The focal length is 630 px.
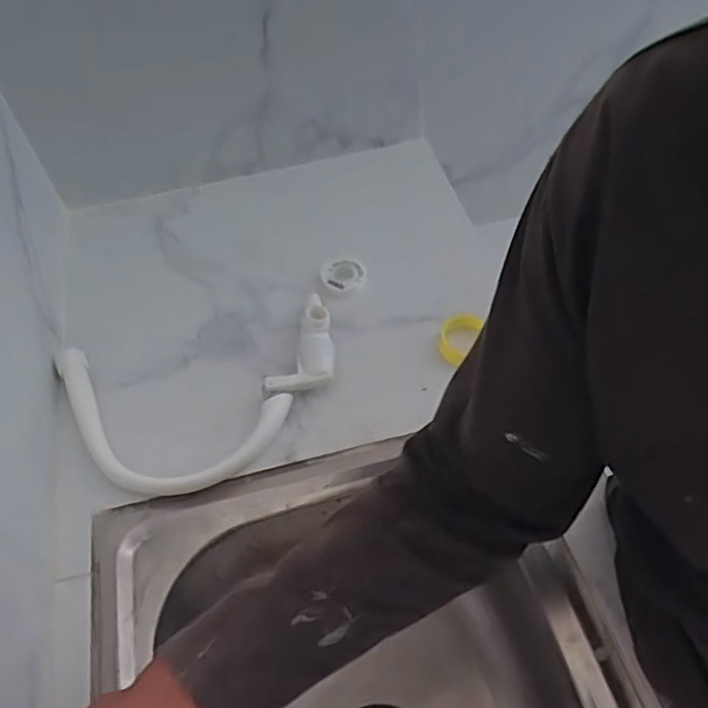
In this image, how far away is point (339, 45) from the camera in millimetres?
848

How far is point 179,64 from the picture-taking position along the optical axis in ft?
2.482

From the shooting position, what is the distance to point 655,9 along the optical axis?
0.992 meters

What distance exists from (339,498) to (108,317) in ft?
1.051

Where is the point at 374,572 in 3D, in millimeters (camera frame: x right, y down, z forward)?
(13, 141, 404)

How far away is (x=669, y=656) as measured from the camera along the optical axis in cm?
40.9

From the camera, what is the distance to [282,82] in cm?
87.4

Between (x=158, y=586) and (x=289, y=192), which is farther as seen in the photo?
(x=289, y=192)

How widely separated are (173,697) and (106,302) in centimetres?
44.5

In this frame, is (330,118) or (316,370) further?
(330,118)

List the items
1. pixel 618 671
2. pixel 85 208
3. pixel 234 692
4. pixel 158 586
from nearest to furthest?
pixel 234 692 < pixel 618 671 < pixel 158 586 < pixel 85 208

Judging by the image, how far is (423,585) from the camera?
0.411 m

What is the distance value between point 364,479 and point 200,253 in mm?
377

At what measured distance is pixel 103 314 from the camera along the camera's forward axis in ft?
2.246

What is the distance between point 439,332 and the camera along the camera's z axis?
0.691 metres

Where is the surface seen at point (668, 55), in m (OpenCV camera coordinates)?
(0.122, -0.116, 0.243)

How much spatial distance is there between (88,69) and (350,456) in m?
0.595

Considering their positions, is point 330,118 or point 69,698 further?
point 330,118

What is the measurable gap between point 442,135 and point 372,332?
421 millimetres

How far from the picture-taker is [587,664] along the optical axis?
0.494m

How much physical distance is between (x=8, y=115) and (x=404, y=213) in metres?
0.564

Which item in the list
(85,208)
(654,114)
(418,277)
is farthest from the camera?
(418,277)

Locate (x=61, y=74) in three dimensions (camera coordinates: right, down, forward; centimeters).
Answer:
(-38.3, -36.6, 82.0)
